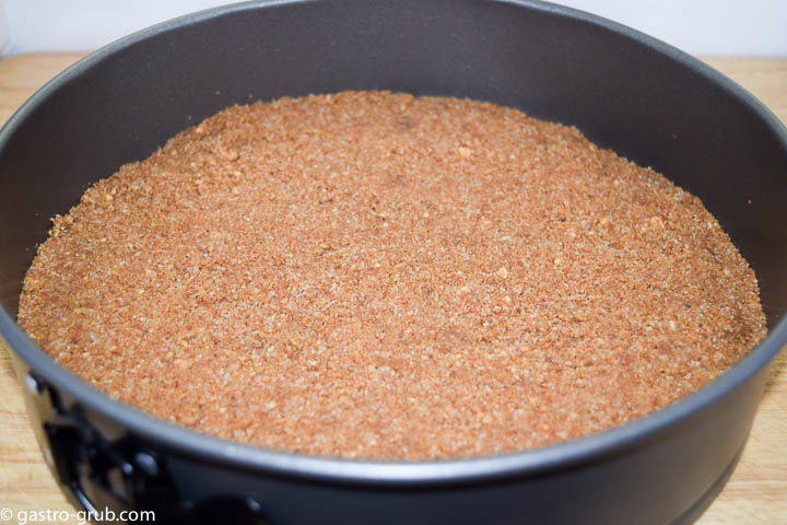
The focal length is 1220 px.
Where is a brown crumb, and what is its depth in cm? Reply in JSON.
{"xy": [390, 283], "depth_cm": 37.6}
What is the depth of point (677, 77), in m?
0.406
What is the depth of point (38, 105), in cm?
37.6
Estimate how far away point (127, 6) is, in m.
0.491
